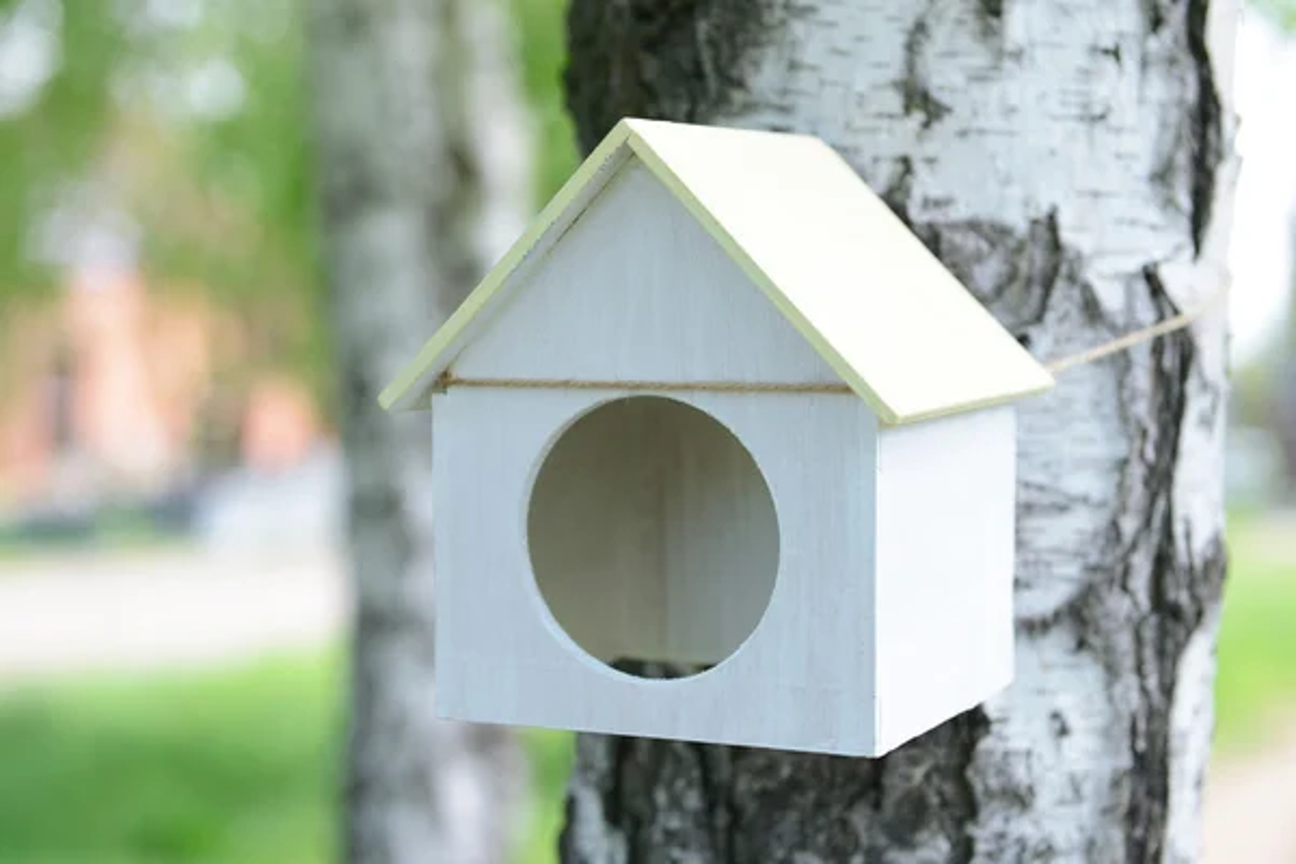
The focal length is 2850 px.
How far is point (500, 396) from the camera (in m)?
0.873
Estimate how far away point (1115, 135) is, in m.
0.919
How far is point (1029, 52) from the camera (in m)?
0.909
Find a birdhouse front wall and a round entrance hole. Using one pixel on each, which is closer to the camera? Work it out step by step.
Birdhouse front wall: at (571, 662), depth: about 86.6 cm
Round entrance hole: at (653, 536), depth: about 102.0 cm
Compare the depths: 86.6 < 102.0
Closer: birdhouse front wall
